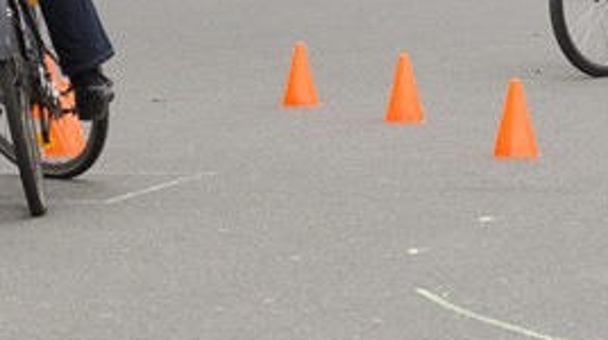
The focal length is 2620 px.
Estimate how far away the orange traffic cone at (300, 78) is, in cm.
1068.8
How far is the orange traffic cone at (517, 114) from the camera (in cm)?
888.3
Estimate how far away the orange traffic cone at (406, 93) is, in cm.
1008.6
